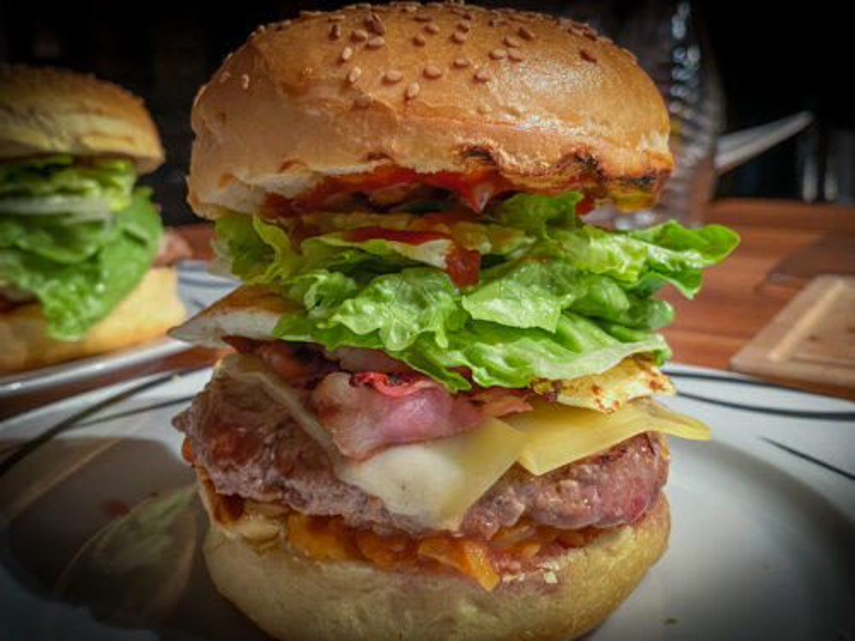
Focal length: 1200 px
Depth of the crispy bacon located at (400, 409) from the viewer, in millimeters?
267 millimeters.

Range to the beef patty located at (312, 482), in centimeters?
Depth: 27.0 centimeters.

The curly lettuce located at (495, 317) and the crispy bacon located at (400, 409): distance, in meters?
That's roughly 0.030 meters.

